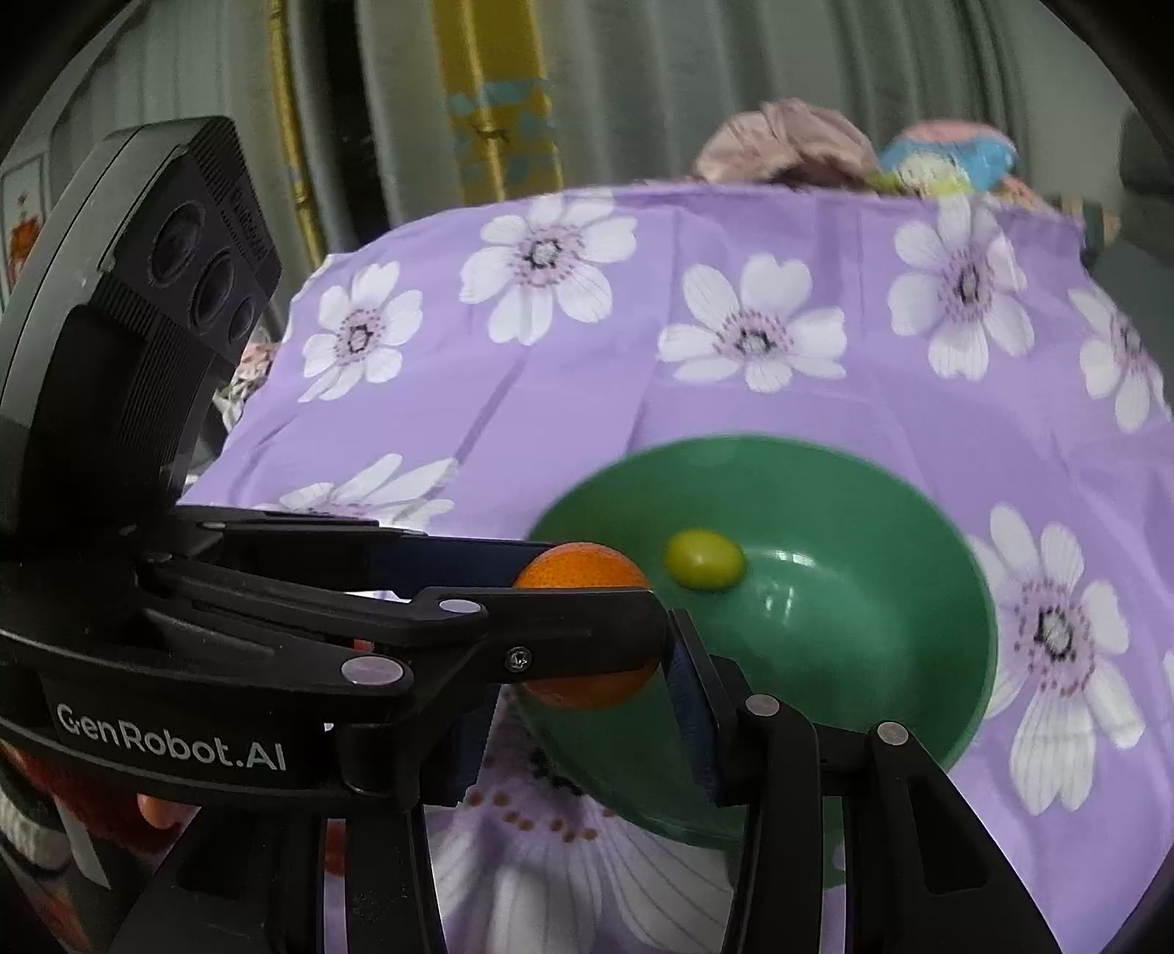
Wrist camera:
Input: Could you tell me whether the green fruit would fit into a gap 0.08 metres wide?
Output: Yep
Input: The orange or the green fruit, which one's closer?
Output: The orange
